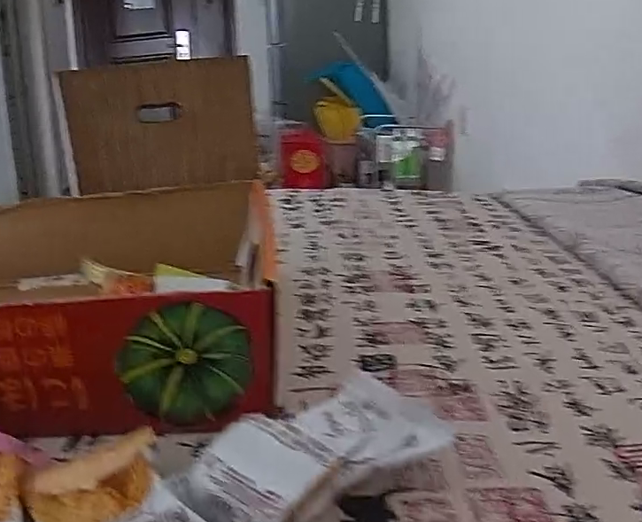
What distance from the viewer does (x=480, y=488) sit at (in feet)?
0.824

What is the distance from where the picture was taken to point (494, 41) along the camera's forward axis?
1689mm

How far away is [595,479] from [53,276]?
40.0 cm

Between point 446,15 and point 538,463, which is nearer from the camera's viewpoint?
point 538,463

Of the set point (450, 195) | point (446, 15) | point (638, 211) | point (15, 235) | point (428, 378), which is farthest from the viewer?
point (446, 15)

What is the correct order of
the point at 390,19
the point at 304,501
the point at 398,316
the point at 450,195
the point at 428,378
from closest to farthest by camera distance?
the point at 304,501 < the point at 428,378 < the point at 398,316 < the point at 450,195 < the point at 390,19

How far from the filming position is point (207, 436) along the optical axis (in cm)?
28.3

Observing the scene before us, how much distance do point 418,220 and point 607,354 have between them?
0.312 metres

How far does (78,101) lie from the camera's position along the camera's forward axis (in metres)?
1.214

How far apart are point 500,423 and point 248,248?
9.21 inches

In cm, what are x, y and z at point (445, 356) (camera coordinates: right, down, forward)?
(7.1, 5.2, 36.6)

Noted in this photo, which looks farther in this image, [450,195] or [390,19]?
[390,19]

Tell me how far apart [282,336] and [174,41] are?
4.620 metres

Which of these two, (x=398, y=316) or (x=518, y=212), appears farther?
(x=518, y=212)

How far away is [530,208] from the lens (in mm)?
694

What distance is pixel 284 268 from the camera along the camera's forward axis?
510mm

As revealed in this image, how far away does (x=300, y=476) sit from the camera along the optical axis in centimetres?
21.4

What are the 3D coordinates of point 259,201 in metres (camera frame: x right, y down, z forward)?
(-0.039, -0.039, 0.430)

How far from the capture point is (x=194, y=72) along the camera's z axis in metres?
1.303

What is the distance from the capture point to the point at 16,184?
3.418m

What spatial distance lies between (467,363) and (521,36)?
53.92 inches

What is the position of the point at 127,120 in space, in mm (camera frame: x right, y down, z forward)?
(-369, -289, 1252)

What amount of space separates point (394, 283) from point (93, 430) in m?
0.261
